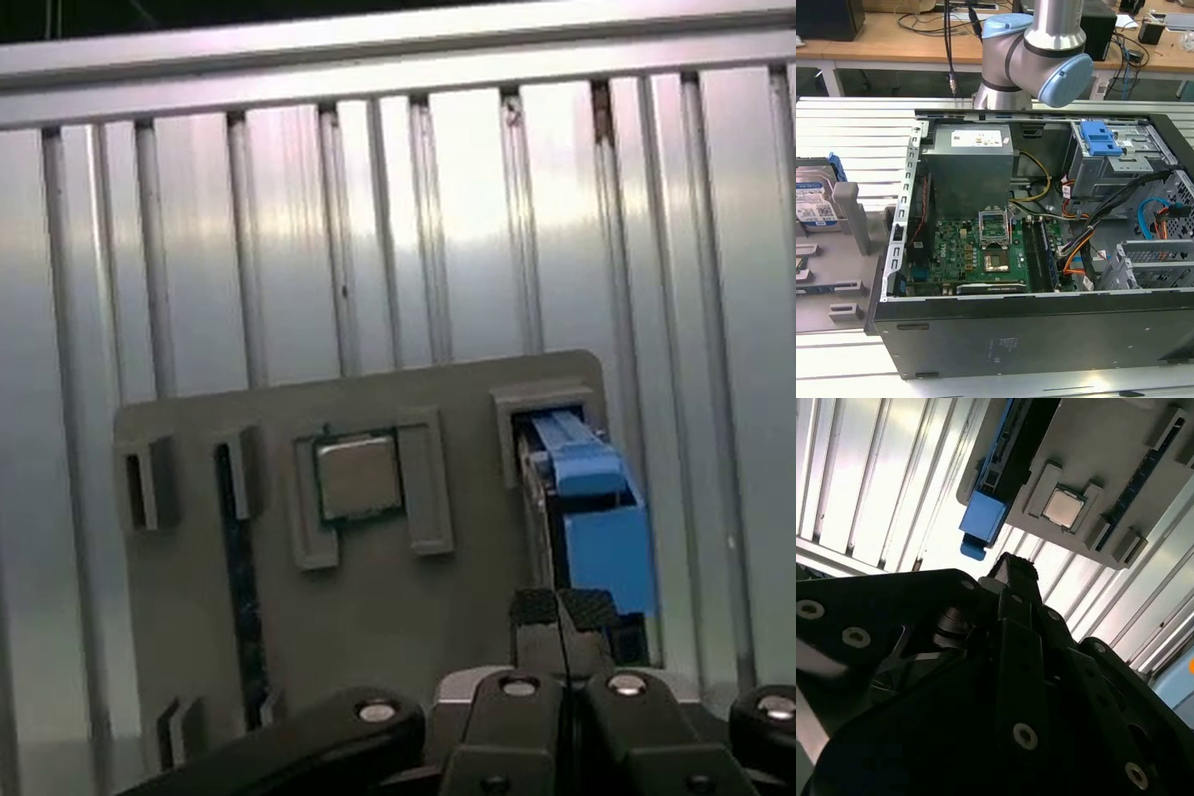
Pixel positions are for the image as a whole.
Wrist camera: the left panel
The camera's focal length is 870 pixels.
### Before the grasp: does the chip at (354, 479) fit within a 5.6 centimeters grip aperture? Write 1 for yes and 0 for no.
1

### For the chip at (354, 479) and the disk at (591, 496), which is farther from the camera?
I'd go with the chip.

### How far away from the viewer does the holder at (365, 624) sit in centimetres?
Its depth is about 36.3 centimeters.

### how far between the holder at (365, 624) and the chip at (354, 479)
[centimetres]
Close to 6.4 centimeters.

